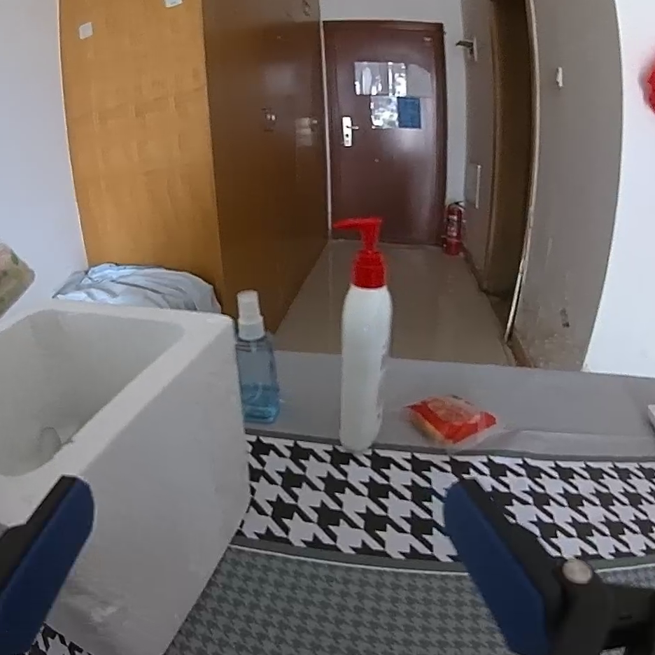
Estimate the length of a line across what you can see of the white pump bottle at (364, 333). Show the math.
Physical size ≈ 3.9 cm
Endpoints: (340, 334), (390, 333)
Apparent size = √((390 − 340)² + (334 − 333)²) = 50 px
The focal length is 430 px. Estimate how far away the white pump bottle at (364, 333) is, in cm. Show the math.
Distance from the camera = focal length × physical size / apparent size = 430 × 3.9 / 50 = 33.5 cm
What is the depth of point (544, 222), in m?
1.49
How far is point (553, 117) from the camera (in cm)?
124.4
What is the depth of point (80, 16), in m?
1.06
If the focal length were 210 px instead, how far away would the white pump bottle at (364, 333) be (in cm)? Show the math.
Distance from the camera = focal length × physical size / apparent size = 210 × 3.9 / 50 = 16.4 cm
